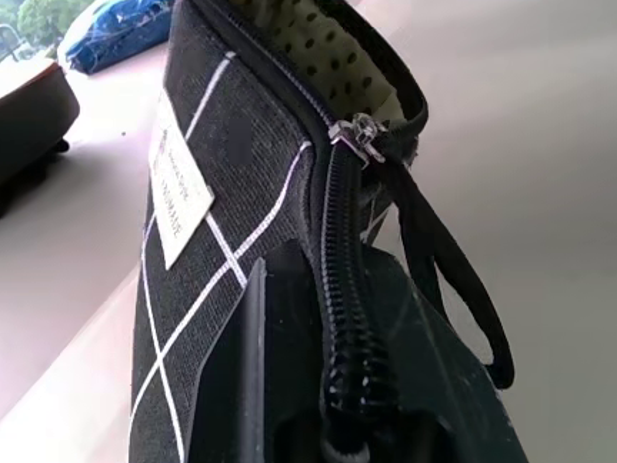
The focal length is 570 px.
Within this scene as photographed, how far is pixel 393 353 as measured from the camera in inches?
2.63

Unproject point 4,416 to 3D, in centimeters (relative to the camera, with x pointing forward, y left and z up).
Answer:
(20.9, 11.8, -7.2)

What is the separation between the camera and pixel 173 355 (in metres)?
0.14

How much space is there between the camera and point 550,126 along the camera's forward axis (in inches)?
9.81

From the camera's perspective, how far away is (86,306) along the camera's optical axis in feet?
0.82

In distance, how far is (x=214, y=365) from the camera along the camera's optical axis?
0.07 m

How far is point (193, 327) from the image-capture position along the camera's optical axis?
136mm

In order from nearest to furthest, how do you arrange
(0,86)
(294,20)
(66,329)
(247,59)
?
(247,59)
(294,20)
(66,329)
(0,86)

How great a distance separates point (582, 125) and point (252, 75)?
17.2 cm

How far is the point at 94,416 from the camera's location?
0.640ft

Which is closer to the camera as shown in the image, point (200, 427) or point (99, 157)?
point (200, 427)

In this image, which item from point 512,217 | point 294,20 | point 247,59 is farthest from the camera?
point 512,217

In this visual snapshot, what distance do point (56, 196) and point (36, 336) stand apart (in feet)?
0.48

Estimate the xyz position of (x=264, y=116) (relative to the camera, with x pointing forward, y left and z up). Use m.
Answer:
(0.122, 0.010, 0.025)

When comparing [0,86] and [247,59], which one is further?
[0,86]

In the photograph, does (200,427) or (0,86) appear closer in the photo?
(200,427)

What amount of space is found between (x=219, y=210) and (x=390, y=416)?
85mm

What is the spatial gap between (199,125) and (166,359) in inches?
2.52

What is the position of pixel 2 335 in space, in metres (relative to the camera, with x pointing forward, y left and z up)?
(0.253, 0.143, -0.049)

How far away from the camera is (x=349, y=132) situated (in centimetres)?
10.0

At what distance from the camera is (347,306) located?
69 millimetres

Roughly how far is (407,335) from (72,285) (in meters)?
0.24

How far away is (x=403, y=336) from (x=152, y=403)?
110 millimetres
